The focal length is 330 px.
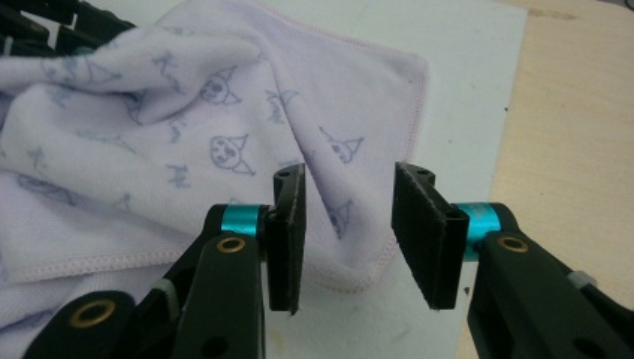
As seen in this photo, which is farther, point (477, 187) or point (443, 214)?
point (477, 187)

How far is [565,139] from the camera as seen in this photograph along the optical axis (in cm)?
22.4

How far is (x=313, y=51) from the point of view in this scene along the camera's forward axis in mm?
234

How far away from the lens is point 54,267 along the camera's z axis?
5.04 inches

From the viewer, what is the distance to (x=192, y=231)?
13.2cm

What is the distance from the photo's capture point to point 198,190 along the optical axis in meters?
0.149

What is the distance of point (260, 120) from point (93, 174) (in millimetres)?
84

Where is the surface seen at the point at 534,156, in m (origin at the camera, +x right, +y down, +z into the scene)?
(0.147, -0.015, 0.217)

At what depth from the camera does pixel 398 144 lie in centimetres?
19.7

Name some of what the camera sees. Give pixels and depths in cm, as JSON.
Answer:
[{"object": "towel", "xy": [148, 112], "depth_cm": 17.9}]

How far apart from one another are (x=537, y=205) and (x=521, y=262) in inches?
6.59

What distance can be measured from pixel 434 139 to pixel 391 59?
0.071m

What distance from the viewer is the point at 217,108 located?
188mm

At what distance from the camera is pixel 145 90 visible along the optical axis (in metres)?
0.180

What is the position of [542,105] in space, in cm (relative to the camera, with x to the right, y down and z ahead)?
(16.9, -5.5, 24.1)

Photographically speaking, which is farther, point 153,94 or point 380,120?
point 380,120

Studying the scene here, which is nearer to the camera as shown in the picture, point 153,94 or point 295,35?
point 153,94

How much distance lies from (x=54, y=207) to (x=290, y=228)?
13.9 cm
